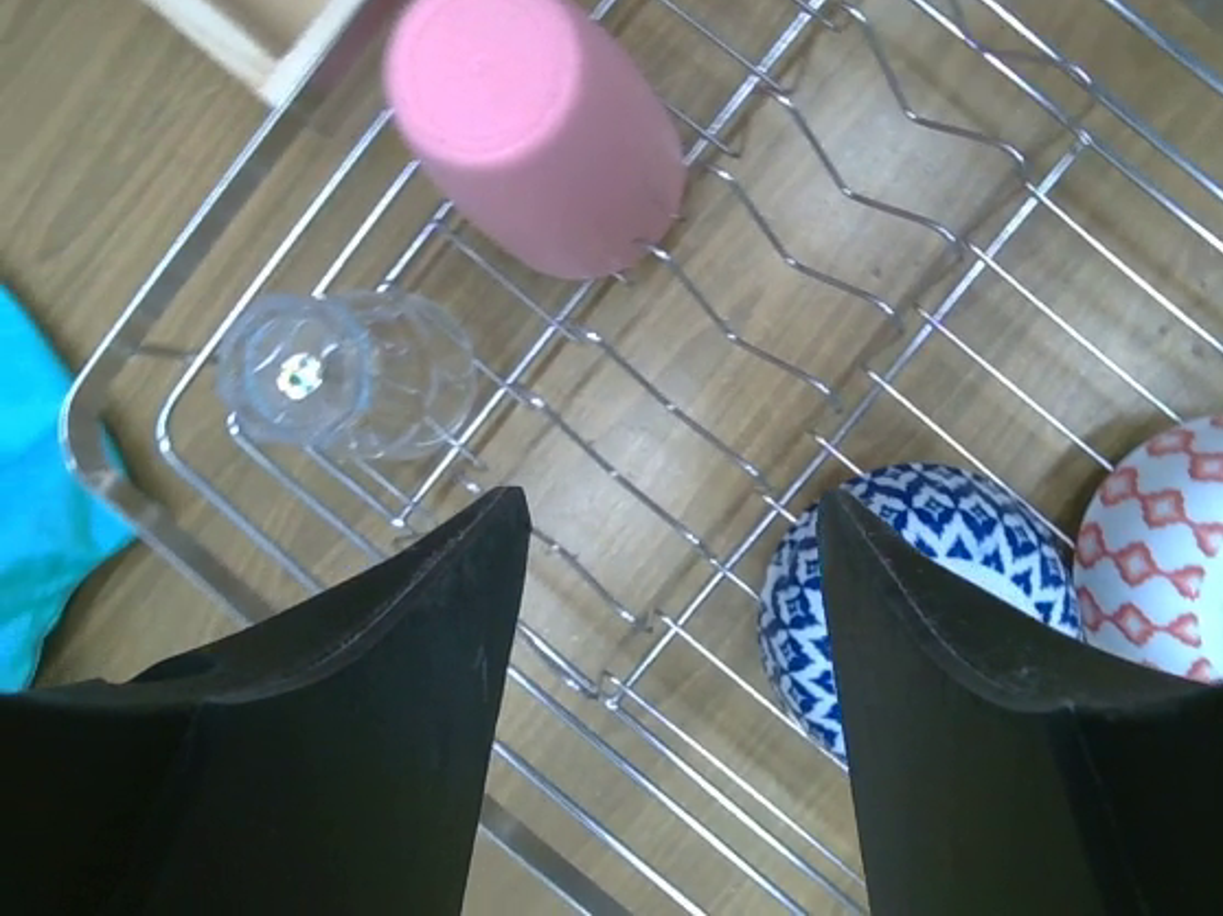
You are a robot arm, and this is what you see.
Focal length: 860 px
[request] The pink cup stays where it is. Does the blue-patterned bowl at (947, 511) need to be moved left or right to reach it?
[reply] left
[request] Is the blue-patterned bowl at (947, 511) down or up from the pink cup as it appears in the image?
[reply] down
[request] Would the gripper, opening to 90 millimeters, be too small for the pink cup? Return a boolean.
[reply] false
